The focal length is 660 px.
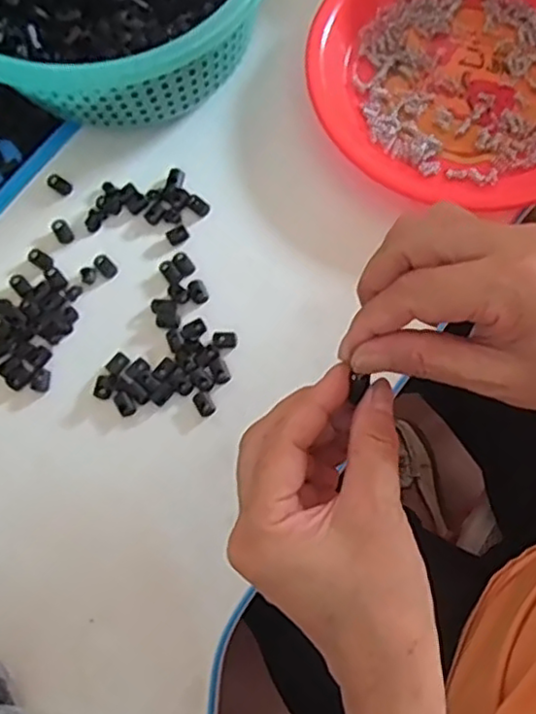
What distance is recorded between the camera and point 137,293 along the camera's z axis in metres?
0.475

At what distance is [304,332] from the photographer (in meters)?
0.443

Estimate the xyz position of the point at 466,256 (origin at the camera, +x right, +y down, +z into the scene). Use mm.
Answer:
(76, -38, 246)

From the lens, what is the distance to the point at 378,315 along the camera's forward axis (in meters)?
0.256

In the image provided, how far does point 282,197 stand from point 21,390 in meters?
0.216

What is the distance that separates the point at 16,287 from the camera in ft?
1.606

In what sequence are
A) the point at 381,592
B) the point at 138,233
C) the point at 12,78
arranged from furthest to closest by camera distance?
the point at 138,233
the point at 12,78
the point at 381,592

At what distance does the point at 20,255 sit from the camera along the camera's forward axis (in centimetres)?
49.8

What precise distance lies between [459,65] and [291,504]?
1.275 feet

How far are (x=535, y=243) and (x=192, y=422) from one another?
0.262 meters

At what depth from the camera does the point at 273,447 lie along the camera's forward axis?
0.262 m

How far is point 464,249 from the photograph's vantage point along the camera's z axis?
0.807 feet

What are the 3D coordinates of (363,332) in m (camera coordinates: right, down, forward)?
(0.039, -0.009, 0.261)

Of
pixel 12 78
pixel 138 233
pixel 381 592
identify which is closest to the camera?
pixel 381 592

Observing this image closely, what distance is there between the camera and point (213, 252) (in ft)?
1.560

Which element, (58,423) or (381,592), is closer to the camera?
(381,592)

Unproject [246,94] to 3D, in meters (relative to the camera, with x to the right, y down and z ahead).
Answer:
(-0.012, -0.189, 0.508)

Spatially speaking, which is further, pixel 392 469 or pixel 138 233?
pixel 138 233

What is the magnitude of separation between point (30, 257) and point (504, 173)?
0.333m

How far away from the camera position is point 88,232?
0.497m

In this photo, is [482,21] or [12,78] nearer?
[12,78]

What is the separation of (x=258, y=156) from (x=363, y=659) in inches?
14.25

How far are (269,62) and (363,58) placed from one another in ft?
0.228
